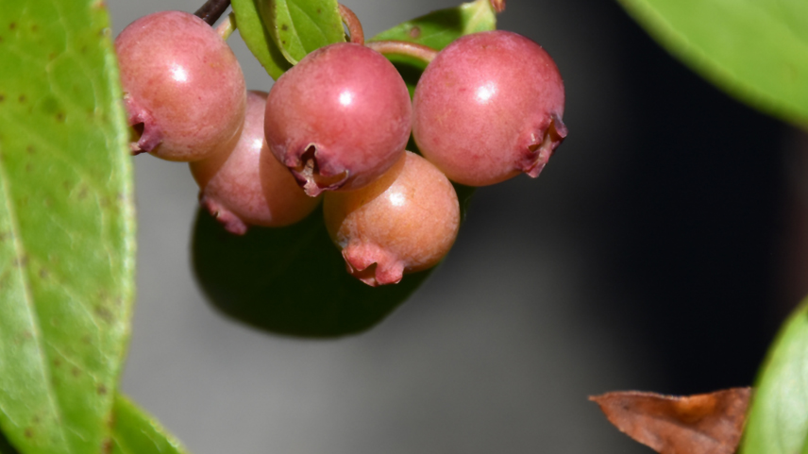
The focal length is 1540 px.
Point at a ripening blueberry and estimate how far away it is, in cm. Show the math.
Pixel: (490, 108)
Endpoints: (433, 162), (547, 53)
Apparent size = sqrt((547 - 433)**2 + (162 - 53)**2) = 158 px
Actual size ~ 1.2 cm
Distance from the camera = focal length * actual size / apparent size = 1540 * 1.2 / 158 = 11.7 cm
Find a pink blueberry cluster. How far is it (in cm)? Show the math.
Pixel: (343, 135)
Endpoints: (127, 112), (550, 150)
Apparent size = sqrt((550 - 127)**2 + (150 - 112)**2) = 425 px
Actual size ~ 3.2 cm
Distance from the camera = focal length * actual size / apparent size = 1540 * 3.2 / 425 = 11.6 cm
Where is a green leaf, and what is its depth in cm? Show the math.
Pixel: (288, 279)
Endpoints: (192, 253), (397, 306)
Apparent size = sqrt((397 - 192)**2 + (306 - 253)**2) = 212 px
Actual size ~ 2.0 cm
Distance from the camera = focal length * actual size / apparent size = 1540 * 2.0 / 212 = 14.5 cm
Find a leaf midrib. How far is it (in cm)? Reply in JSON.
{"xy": [6, 192], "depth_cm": 10.6}
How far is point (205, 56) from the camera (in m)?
0.115
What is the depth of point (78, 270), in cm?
10.3
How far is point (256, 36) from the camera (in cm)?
11.5
